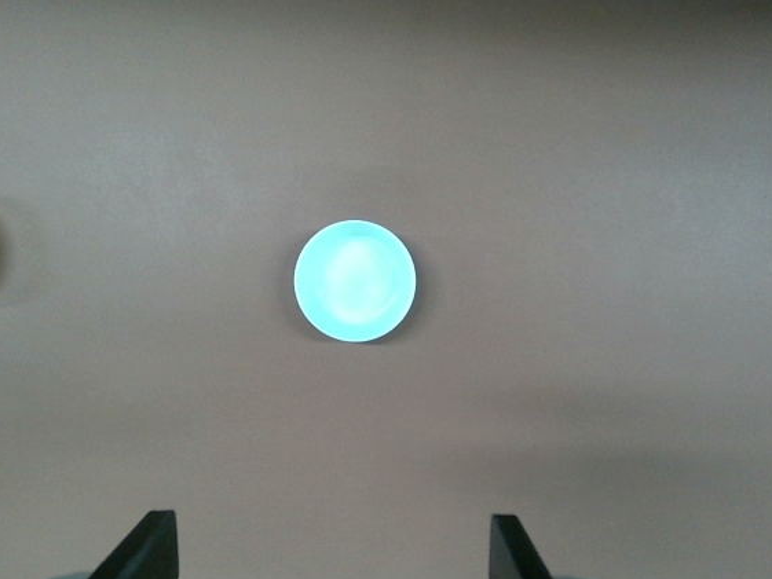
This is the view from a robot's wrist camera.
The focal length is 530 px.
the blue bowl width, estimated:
4.9 inches
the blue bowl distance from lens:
22.2 inches
